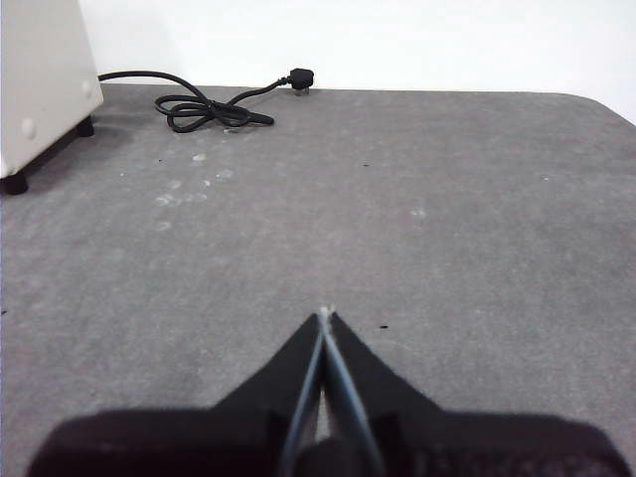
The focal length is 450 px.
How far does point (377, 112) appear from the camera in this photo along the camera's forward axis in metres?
0.632

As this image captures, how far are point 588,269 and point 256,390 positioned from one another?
13.15 inches

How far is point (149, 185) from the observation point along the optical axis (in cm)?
43.8

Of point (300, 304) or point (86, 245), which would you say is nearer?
point (300, 304)

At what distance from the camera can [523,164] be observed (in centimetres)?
49.7

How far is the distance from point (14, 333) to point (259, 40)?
0.546 meters

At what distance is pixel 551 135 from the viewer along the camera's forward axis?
572 mm

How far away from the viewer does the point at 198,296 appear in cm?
30.7

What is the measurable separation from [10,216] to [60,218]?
43 mm

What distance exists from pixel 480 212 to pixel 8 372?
1.212 feet

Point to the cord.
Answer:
(204,108)

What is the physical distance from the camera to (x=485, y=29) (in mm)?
665

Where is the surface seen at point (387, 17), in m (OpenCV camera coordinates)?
(0.089, -0.321, 0.658)

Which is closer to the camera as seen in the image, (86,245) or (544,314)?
(544,314)

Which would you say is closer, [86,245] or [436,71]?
[86,245]

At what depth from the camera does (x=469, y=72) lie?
702 millimetres

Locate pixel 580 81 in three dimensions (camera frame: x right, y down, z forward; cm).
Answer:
(40.0, -24.4, 70.7)

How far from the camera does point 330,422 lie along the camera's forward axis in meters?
0.110
